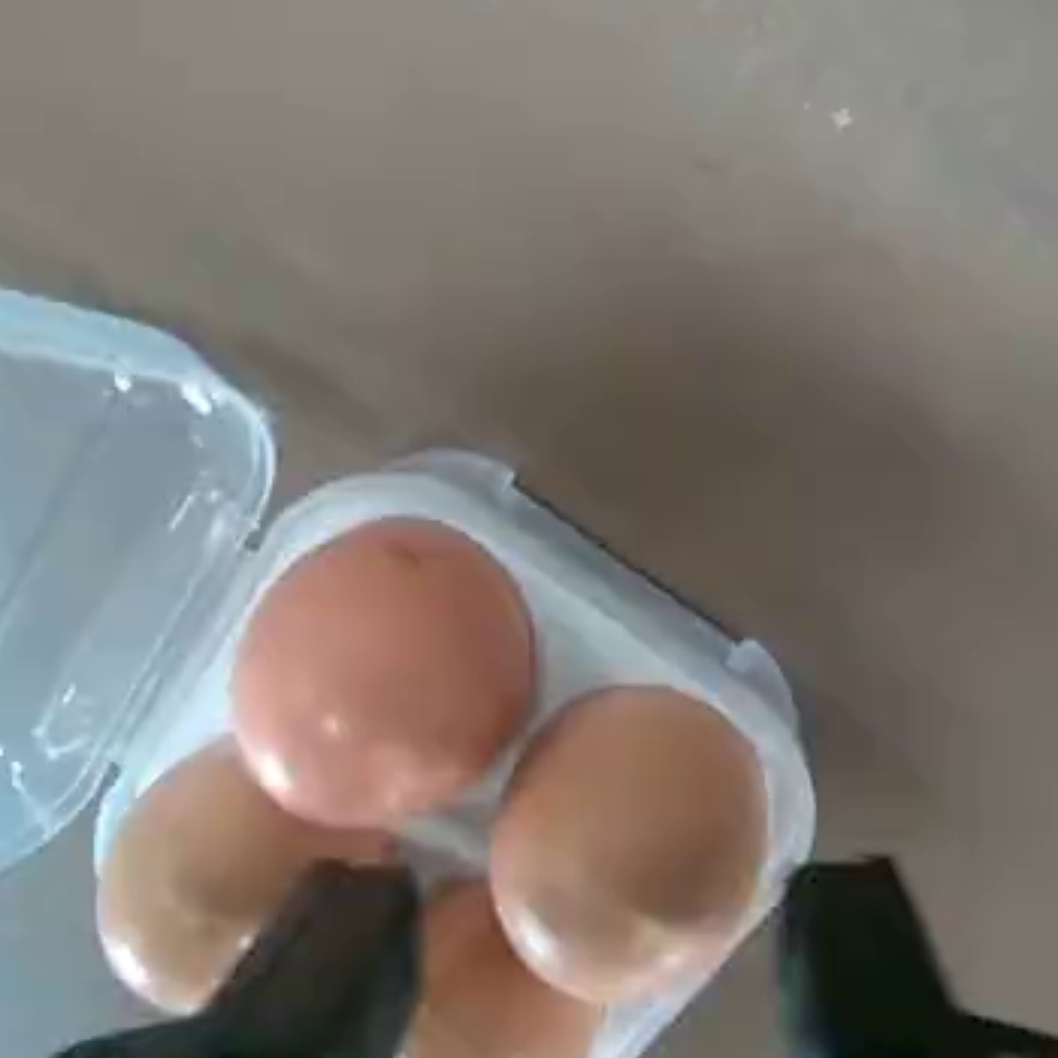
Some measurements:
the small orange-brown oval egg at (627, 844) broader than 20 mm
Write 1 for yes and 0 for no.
1
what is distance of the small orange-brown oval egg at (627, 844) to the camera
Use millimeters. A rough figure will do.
171
